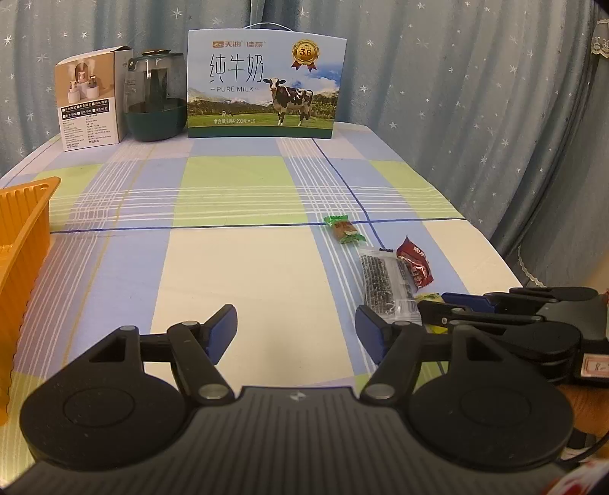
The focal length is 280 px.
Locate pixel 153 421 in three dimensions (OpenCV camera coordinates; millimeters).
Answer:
(-30, 38, 46)

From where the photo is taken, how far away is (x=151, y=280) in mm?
218

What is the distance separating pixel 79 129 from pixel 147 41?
30.4cm

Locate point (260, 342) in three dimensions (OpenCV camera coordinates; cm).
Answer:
(-2.6, 7.2, 19.2)

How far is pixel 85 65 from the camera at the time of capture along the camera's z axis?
12.50 inches

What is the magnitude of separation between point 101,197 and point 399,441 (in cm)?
38.2

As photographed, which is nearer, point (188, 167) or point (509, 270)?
point (509, 270)

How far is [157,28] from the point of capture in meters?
0.494

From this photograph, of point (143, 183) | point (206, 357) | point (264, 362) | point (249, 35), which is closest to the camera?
point (206, 357)

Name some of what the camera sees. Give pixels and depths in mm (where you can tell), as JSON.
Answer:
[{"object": "orange basket", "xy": [27, 225]}, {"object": "small white box", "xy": [90, 103], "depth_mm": 364}, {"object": "dark green jar", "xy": [154, 99], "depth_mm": 403}, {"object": "milk carton", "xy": [263, 84], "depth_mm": 431}]

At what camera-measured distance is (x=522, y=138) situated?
0.726m

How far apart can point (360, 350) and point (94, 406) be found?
0.181 metres

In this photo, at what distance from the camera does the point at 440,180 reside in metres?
0.959

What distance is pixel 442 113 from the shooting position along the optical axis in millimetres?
756

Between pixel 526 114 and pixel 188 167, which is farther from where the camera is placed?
pixel 526 114

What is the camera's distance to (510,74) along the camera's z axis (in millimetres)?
627

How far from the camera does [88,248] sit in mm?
233

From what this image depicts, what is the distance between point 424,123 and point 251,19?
547 mm
